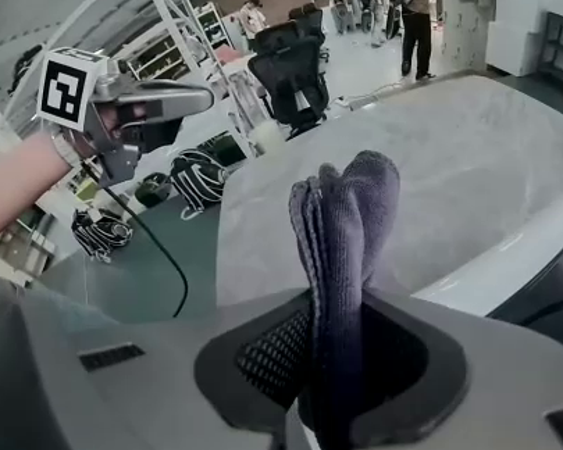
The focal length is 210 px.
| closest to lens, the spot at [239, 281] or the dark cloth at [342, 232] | the dark cloth at [342, 232] |
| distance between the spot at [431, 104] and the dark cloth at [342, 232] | 37.8cm |
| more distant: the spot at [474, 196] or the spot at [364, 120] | the spot at [364, 120] |
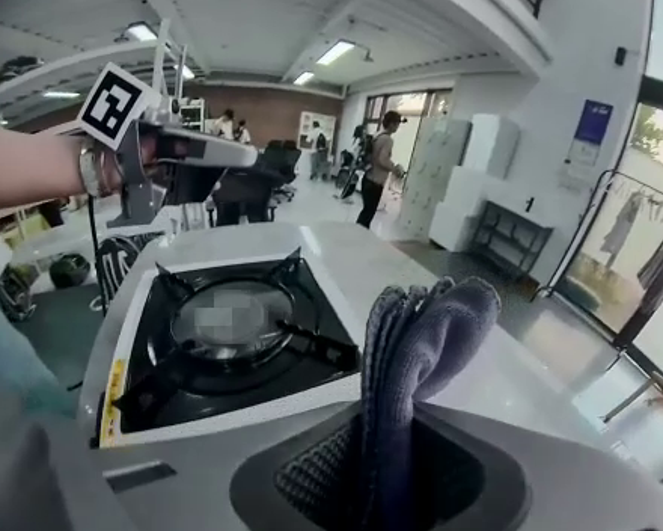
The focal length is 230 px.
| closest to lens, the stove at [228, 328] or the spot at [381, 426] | the spot at [381, 426] |
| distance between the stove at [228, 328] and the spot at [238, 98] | 687.5cm |
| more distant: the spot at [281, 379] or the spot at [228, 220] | the spot at [228, 220] |
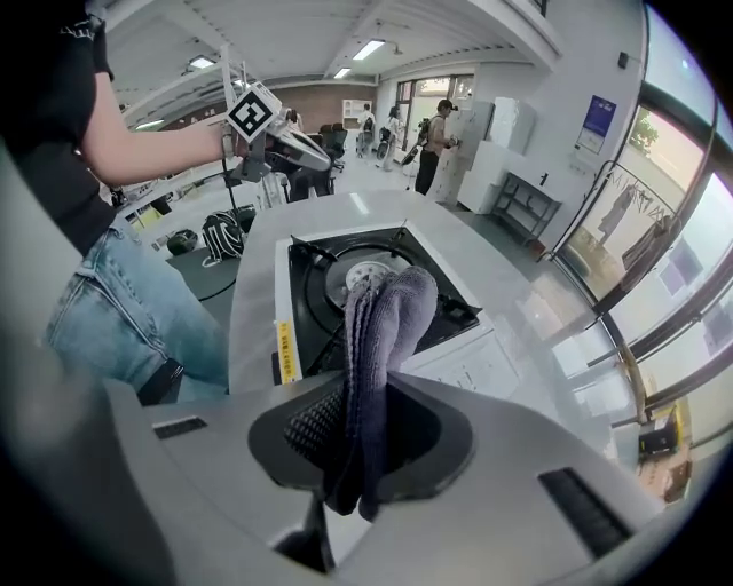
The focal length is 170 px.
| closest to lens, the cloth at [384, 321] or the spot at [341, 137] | the cloth at [384, 321] |
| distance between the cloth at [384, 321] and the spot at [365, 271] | 15.5cm |
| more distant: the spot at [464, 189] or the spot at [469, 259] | the spot at [464, 189] |
